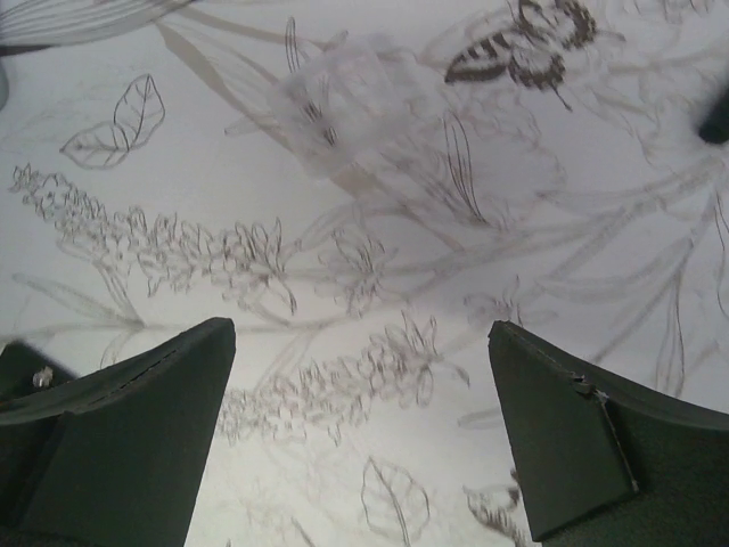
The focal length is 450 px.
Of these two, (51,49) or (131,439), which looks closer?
(131,439)

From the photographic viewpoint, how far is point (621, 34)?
0.749 ft

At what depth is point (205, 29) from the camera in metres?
0.247

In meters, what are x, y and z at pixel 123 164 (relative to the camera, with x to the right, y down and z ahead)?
(-0.137, -0.062, 0.248)

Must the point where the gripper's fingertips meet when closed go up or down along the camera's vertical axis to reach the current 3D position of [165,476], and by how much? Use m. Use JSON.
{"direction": "down", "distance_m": 0.027}

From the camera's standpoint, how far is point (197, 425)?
117 millimetres

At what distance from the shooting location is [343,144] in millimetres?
238

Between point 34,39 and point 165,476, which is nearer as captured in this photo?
point 165,476

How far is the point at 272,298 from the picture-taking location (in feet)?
0.781

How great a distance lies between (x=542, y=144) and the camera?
0.229 meters

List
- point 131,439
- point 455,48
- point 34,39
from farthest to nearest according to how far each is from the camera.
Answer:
1. point 34,39
2. point 455,48
3. point 131,439

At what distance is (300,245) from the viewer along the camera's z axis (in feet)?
0.780

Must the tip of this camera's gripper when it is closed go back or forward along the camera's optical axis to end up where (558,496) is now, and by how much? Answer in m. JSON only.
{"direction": "back", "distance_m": 0.052}

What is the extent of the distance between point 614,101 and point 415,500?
8.99 inches

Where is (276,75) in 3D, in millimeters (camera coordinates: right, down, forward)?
(-50, -109, 242)

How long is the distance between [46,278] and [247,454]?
0.150m

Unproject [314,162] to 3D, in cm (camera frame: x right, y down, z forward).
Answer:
(-2.8, -6.1, 23.9)

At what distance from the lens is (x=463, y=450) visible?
0.744 ft

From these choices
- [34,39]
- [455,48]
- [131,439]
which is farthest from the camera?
[34,39]

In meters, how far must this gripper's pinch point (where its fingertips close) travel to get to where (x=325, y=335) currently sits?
0.089

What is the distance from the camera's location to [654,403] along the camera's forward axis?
8.0 centimetres

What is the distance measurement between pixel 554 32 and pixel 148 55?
22.1cm

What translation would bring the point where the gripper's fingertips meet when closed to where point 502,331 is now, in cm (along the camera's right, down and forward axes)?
(4.7, -0.1, -1.1)

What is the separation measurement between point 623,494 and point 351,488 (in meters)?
0.182

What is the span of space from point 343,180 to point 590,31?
150 millimetres

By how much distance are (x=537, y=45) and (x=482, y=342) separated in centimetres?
15.7
